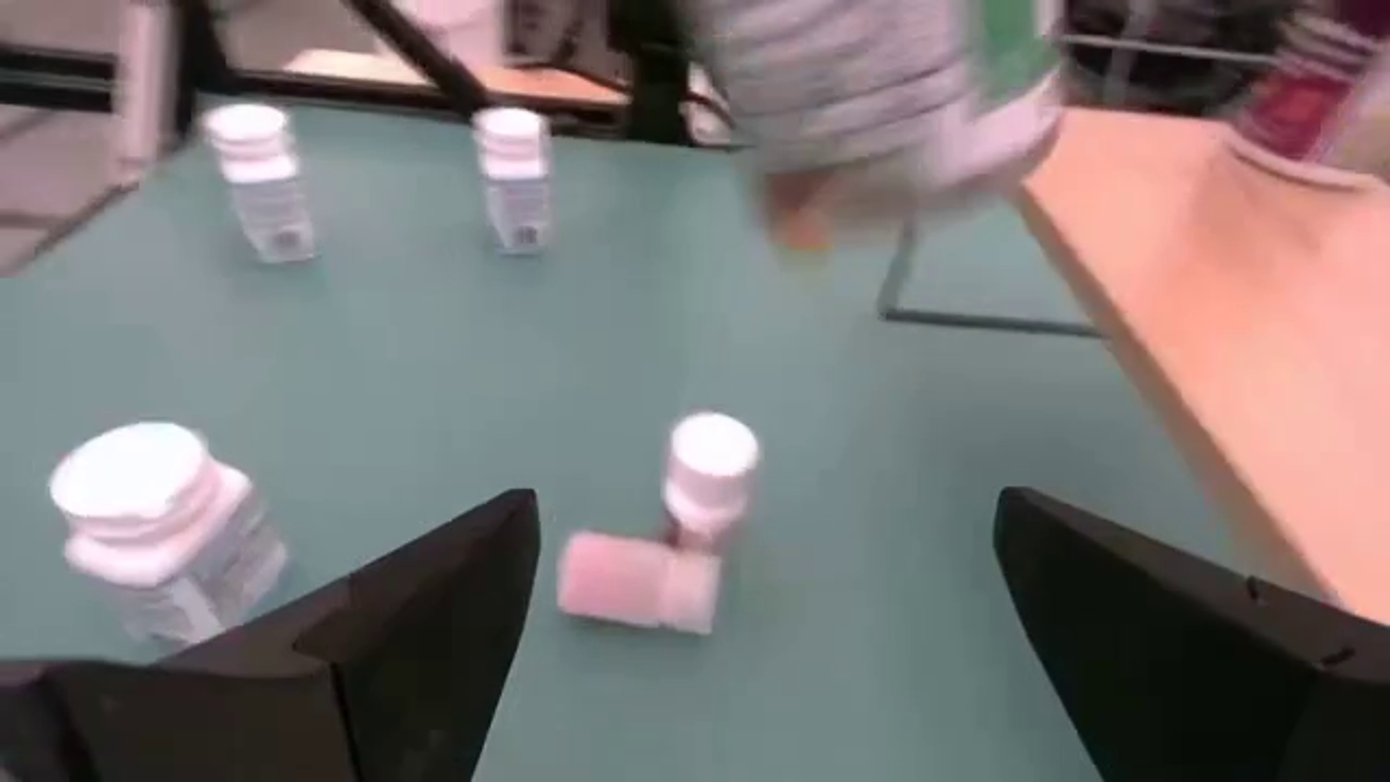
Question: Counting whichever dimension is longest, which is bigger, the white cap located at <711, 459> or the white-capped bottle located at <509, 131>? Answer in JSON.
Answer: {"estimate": "white-capped bottle"}

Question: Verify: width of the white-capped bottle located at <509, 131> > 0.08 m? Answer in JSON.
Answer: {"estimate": false}

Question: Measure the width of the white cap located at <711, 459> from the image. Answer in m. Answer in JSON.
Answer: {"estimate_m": 0.034}

